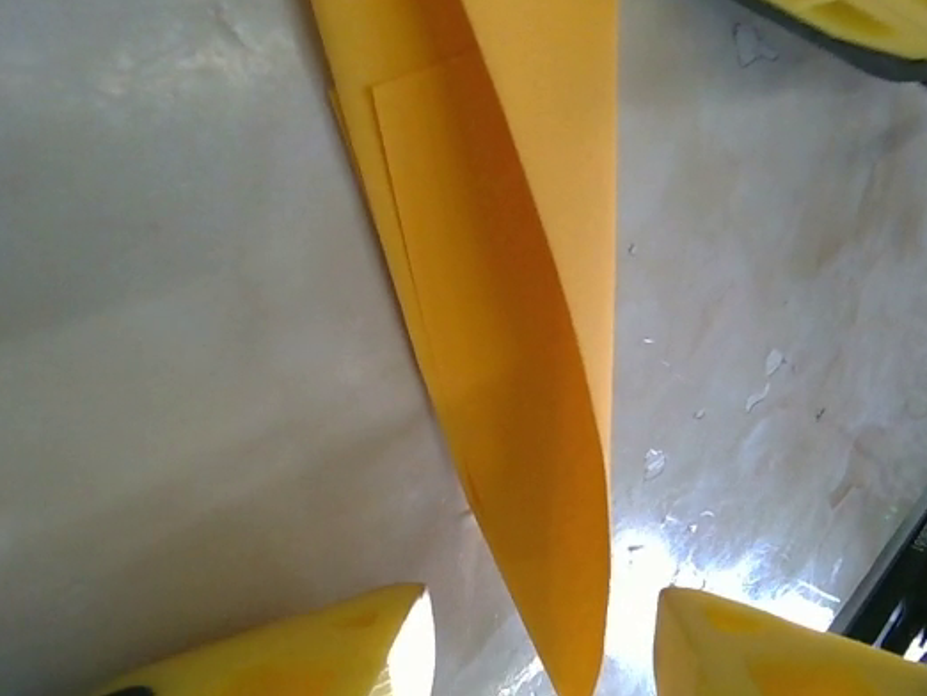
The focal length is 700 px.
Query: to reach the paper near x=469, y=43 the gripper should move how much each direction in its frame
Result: 0.3 in to the left, 2.8 in up and 0.5 in forward to reach the paper near x=469, y=43.
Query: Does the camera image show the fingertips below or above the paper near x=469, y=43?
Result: The fingertips appear below the paper near x=469, y=43 in the camera image.
